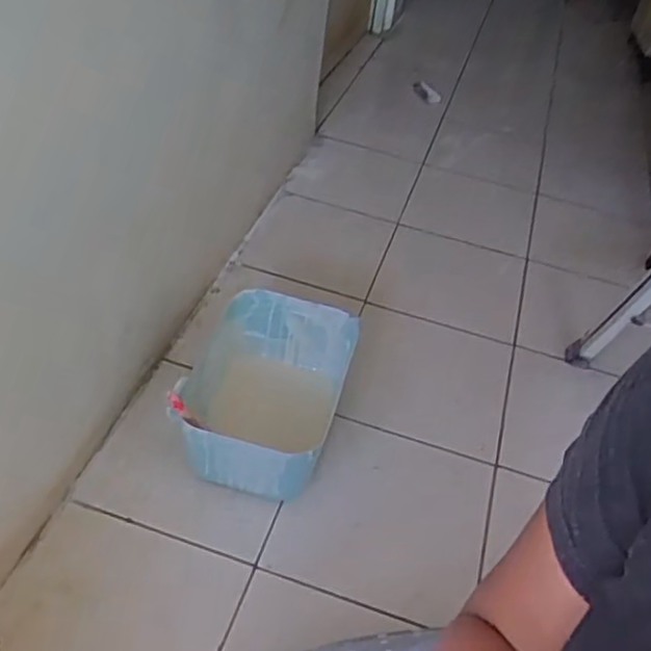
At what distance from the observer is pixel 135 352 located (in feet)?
3.47

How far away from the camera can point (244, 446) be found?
0.96 meters

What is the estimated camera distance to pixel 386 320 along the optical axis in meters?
1.40

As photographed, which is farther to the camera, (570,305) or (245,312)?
(570,305)

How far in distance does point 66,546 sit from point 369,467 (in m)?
0.47

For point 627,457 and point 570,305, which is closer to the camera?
point 627,457

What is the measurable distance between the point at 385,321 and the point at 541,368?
32.2 centimetres

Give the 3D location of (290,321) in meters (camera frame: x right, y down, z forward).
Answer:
(-0.060, -0.006, 1.192)

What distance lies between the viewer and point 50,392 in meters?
0.94

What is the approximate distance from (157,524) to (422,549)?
1.288 feet

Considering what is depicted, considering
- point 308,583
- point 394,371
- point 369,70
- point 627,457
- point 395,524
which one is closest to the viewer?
point 627,457

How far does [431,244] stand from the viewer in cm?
166.4

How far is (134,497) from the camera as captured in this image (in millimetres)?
1018

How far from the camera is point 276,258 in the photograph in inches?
58.93

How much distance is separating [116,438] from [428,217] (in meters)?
0.99

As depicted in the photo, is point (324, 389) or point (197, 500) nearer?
point (197, 500)

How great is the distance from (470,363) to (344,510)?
0.53 m

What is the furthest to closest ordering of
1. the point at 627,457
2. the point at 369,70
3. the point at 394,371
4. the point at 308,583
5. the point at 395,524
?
the point at 369,70 → the point at 394,371 → the point at 395,524 → the point at 308,583 → the point at 627,457

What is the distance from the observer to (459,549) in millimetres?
1044

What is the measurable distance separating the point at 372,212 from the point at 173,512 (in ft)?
3.17

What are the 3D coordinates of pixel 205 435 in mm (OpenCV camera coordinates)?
(-165, 150, 949)

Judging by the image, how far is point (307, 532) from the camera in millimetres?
1018

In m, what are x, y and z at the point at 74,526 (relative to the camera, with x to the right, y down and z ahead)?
(-0.354, 0.283, 0.975)
